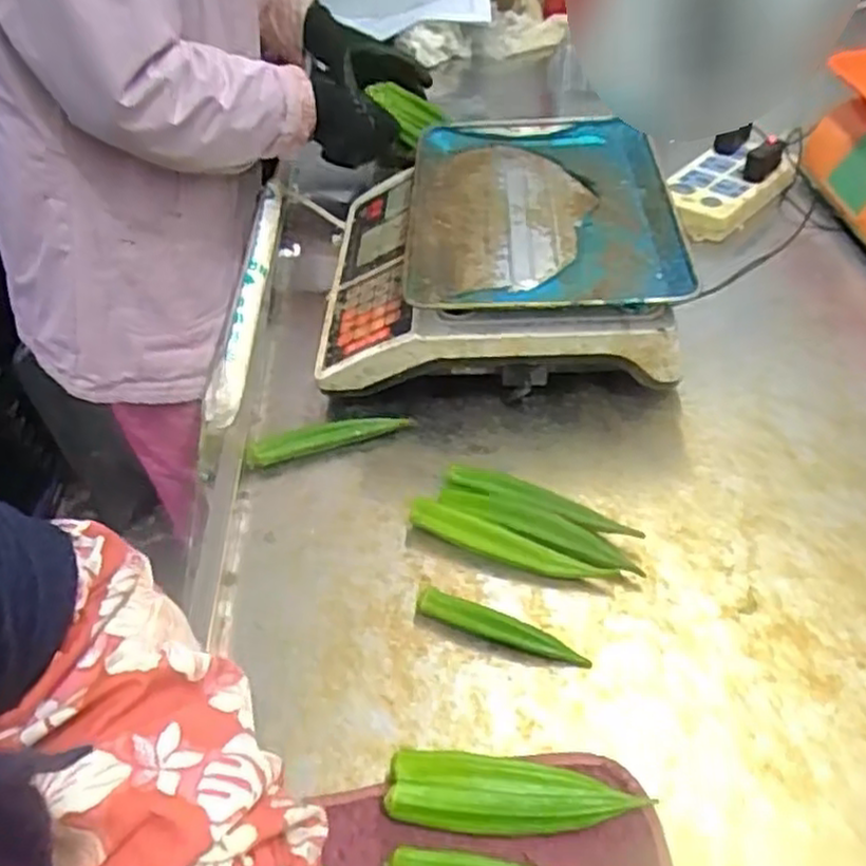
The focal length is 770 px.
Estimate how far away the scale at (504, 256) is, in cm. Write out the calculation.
Endpoints: (333, 279), (698, 279)
Physical size: about 35.0 cm
Apparent size = 698 - 333 = 365 px
Depth = focal length * physical size / apparent size = 770 * 35.0 / 365 = 73.8 cm
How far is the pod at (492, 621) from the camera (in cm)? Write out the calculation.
Endpoints: (417, 597), (591, 663)
Physical size: about 12.7 cm
Apparent size = sqrt((591 - 417)^2 + (663 - 597)^2) = 186 px
Depth = focal length * physical size / apparent size = 770 * 12.7 / 186 = 52.6 cm
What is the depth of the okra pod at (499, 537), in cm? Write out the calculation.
Endpoints: (411, 502), (606, 577)
Physical size: about 15.3 cm
Apparent size = sqrt((606 - 411)^2 + (577 - 502)^2) = 209 px
Depth = focal length * physical size / apparent size = 770 * 15.3 / 209 = 56.4 cm
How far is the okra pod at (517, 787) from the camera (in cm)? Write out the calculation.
Endpoints: (388, 772), (652, 803)
Physical size: about 15.2 cm
Apparent size = sqrt((652 - 388)^2 + (803 - 772)^2) = 266 px
Depth = focal length * physical size / apparent size = 770 * 15.2 / 266 = 44.0 cm
